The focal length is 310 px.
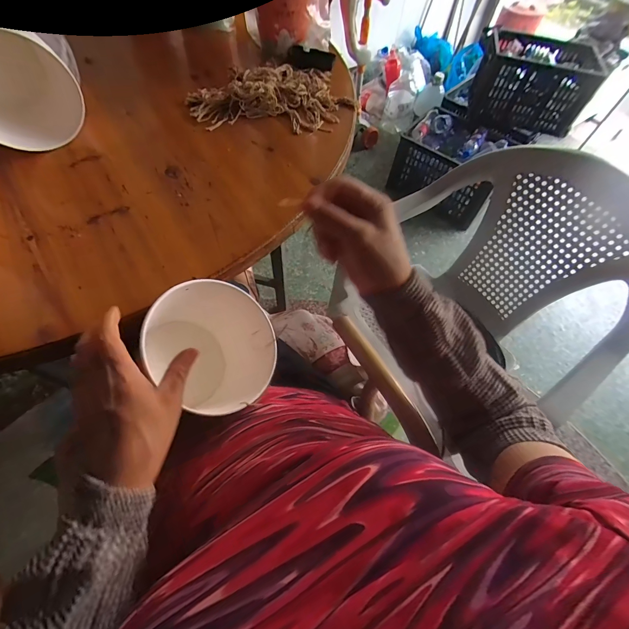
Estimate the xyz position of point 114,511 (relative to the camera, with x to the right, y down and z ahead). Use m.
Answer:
(-0.144, 0.142, 0.226)

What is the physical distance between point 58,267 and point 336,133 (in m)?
0.521

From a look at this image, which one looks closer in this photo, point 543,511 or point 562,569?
point 562,569

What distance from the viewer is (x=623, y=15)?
4.107ft

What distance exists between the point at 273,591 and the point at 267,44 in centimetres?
96.7

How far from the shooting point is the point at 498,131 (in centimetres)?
145.3

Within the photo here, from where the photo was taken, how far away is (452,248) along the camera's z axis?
4.747 ft

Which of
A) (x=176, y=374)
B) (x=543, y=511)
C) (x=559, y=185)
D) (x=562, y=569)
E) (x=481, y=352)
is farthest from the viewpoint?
(x=559, y=185)

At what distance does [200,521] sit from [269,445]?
7.9 cm

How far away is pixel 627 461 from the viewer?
106.1 centimetres

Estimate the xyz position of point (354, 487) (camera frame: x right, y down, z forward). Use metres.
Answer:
(0.026, 0.114, 0.206)

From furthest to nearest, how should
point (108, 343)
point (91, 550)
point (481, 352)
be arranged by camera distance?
point (481, 352)
point (108, 343)
point (91, 550)

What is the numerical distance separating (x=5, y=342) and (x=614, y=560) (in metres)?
0.580

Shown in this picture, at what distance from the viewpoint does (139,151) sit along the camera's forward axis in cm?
55.6

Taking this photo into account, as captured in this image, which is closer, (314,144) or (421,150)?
(314,144)

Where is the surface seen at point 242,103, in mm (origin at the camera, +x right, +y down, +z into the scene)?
(-142, -416, 618)

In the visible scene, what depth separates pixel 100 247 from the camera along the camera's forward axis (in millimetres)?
451

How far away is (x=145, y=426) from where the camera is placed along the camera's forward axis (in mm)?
248

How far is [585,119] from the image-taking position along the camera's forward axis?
71.60 inches

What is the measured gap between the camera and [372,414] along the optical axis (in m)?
0.550

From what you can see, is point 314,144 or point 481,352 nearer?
point 481,352

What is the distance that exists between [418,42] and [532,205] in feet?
6.570

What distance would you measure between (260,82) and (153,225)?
1.239 ft
